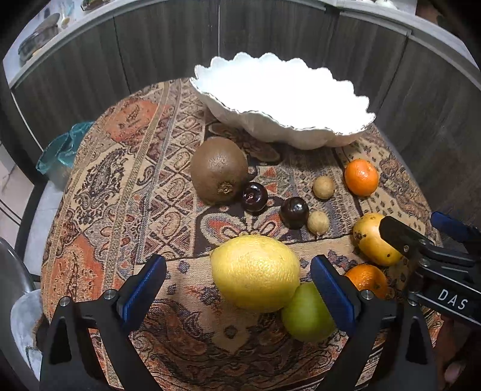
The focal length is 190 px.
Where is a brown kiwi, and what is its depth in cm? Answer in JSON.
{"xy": [219, 166], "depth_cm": 15.3}
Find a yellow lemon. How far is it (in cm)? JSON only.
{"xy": [256, 270], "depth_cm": 10.3}
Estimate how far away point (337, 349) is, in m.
0.11
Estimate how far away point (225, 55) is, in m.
0.54
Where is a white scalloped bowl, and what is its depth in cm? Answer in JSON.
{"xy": [293, 103], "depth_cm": 28.8}
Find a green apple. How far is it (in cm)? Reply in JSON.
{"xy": [308, 321], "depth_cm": 9.5}
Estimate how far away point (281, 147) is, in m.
0.23
